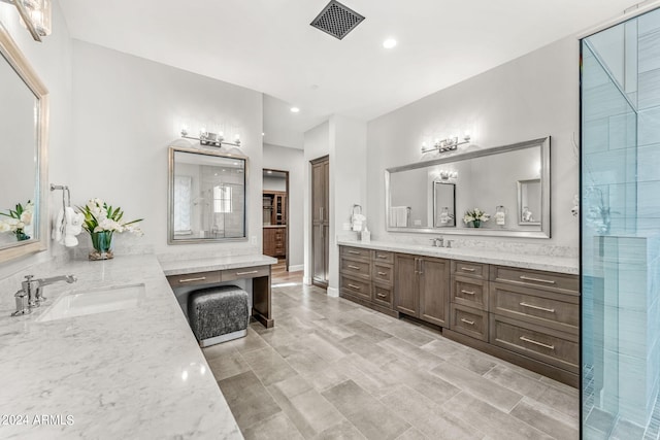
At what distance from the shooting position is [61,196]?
222 centimetres

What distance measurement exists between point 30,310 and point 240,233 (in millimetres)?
2299

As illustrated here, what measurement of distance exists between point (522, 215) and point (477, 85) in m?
1.58

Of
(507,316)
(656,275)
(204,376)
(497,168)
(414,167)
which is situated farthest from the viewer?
(414,167)

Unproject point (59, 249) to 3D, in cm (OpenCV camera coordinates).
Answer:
(-207, 23, 214)

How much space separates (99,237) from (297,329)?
6.87 feet

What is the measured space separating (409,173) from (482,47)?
67.0 inches

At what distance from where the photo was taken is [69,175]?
245 cm

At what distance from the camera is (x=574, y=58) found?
8.21 ft

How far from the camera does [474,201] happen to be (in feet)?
10.8

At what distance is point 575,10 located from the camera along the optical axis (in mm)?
2201

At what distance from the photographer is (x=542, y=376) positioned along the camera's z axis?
2.24 metres

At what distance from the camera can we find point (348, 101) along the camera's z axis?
13.0 feet

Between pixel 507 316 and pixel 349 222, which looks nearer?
pixel 507 316

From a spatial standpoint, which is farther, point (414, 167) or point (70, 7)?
point (414, 167)

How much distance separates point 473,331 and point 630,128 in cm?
210

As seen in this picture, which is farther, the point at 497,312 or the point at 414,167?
the point at 414,167

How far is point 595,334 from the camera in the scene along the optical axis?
1272mm

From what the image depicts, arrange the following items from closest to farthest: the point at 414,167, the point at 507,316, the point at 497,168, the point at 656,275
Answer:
the point at 656,275 < the point at 507,316 < the point at 497,168 < the point at 414,167

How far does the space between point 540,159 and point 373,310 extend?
259 centimetres

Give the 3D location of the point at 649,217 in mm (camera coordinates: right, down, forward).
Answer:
(1354, -9, 1188)

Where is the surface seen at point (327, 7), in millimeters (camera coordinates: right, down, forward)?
(-20, -1623, 2141)

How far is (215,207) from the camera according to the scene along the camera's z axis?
129 inches
